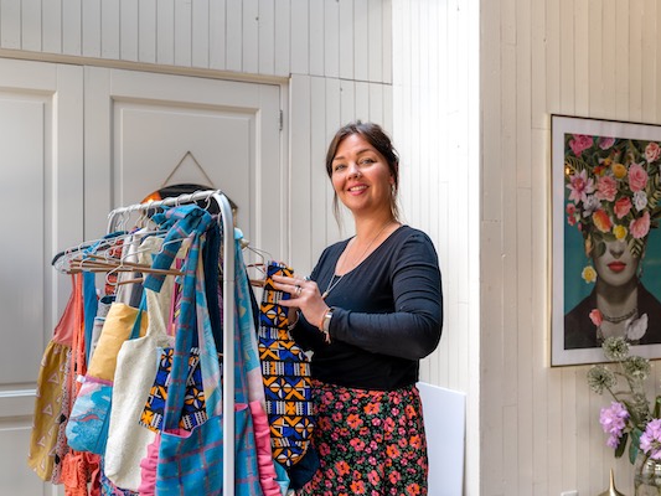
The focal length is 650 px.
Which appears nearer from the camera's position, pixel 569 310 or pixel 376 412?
pixel 376 412

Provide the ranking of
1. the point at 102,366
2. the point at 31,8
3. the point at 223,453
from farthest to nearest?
1. the point at 31,8
2. the point at 102,366
3. the point at 223,453

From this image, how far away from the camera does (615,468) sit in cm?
256

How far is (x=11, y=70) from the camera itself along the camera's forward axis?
2.21m

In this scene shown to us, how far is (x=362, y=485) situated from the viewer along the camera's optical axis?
137 cm

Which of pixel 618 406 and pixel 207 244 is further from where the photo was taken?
pixel 618 406

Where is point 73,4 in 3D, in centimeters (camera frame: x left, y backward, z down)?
(89, -225, -85)

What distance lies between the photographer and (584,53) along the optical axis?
2524 millimetres

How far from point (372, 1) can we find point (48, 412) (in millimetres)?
2010

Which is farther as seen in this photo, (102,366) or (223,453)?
(102,366)

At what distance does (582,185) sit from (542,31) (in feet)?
1.97

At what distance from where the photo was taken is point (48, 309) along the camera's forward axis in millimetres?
2251

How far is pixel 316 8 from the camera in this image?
8.62 ft

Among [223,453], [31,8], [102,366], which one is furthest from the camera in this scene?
[31,8]

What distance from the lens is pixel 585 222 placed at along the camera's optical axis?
248 centimetres

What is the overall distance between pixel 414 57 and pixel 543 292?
3.49ft

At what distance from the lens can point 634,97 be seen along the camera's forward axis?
261cm

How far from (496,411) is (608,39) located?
4.97 ft

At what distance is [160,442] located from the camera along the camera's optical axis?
3.73 feet

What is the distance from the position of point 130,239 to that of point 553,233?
1.57m

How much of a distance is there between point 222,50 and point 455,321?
4.45 ft

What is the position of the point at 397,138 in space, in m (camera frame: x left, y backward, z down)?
(-0.29, -2.77, -0.47)

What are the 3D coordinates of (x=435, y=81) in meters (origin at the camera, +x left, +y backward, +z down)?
(-0.41, -2.53, -0.65)
